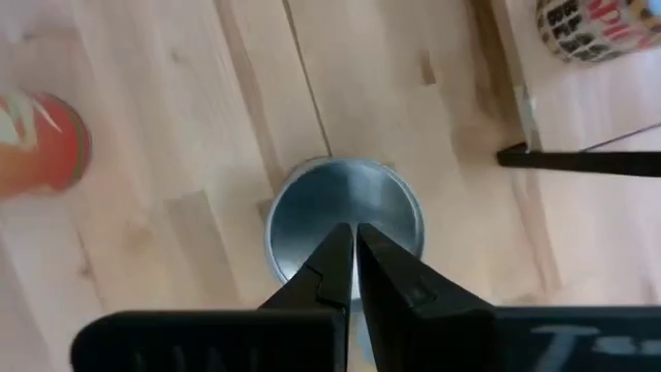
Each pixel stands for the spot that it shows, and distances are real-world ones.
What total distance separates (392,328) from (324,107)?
192 millimetres

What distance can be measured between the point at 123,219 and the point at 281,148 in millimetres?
122

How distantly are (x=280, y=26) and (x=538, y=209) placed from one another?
0.764 feet

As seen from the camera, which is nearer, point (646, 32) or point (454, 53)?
point (646, 32)

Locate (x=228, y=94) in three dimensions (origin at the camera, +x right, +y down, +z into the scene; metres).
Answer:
(-0.069, -0.063, 0.234)

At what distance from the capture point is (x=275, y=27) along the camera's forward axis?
23.3 cm

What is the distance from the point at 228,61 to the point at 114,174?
11.2cm

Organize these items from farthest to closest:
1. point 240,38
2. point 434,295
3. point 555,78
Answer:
point 240,38, point 555,78, point 434,295

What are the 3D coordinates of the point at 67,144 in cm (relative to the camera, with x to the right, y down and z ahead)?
(-15.8, -2.5, 20.3)

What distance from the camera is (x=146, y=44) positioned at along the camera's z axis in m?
0.228

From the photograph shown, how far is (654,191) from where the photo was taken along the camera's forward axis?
259mm

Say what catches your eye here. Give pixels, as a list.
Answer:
- can (346, 219)

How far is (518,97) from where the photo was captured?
208 millimetres

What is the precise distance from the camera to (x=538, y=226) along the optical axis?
256 mm

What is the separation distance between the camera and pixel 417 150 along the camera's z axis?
9.68 inches

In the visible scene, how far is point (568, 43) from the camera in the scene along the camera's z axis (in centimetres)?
18.5

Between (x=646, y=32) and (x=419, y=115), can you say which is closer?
(x=646, y=32)

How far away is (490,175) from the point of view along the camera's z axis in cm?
25.1
